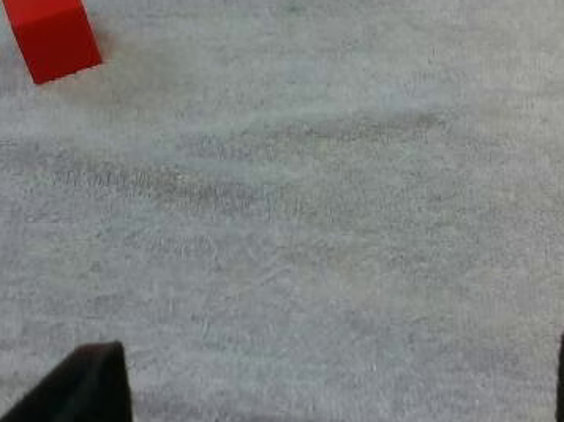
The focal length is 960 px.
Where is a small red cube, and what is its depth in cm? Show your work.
Position in the image: (46, 11)
Opposite edges: (17, 37), (84, 14)
Apparent size = √((84 − 17)² + (37 − 14)²) = 71 px
Actual size ≈ 3.7 cm
Distance = focal length × actual size / apparent size = 960 × 3.7 / 71 = 50.0 cm
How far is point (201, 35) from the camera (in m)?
0.538
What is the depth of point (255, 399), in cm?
36.9
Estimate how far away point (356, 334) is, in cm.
38.4
